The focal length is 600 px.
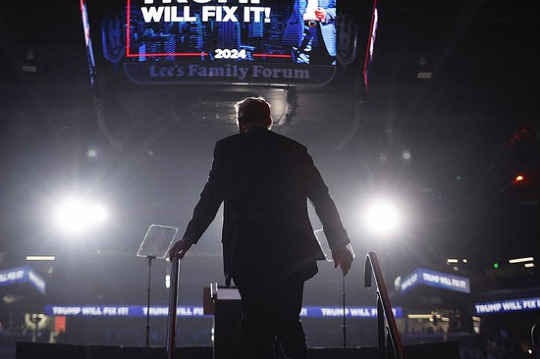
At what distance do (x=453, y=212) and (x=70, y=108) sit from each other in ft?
45.3

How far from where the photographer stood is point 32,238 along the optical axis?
2149 centimetres

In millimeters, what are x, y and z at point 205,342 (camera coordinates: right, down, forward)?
(-2314, 5879, 21247)

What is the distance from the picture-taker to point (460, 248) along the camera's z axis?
82.7 ft

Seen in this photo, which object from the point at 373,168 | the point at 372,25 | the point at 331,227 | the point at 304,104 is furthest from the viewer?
the point at 373,168

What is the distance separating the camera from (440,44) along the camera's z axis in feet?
36.0

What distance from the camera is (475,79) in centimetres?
1300

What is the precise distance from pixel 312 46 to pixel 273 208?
3903mm

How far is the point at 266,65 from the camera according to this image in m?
6.75

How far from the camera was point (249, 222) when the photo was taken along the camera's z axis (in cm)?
339

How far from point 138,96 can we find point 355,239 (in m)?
12.0

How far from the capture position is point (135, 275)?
73.7ft

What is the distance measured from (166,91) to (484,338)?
16204 millimetres

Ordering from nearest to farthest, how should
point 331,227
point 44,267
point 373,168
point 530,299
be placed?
point 331,227, point 373,168, point 530,299, point 44,267

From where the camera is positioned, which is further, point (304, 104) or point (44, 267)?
point (44, 267)

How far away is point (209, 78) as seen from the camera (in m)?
6.66

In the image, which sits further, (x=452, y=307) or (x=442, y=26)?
(x=452, y=307)

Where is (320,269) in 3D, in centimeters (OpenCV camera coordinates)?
(190, 339, 2246)

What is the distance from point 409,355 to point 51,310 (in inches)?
666

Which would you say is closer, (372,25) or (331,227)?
(331,227)

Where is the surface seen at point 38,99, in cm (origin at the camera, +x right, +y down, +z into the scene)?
(-493, -171, 1256)

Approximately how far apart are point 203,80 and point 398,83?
7.41 meters

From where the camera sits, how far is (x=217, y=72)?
22.0 feet
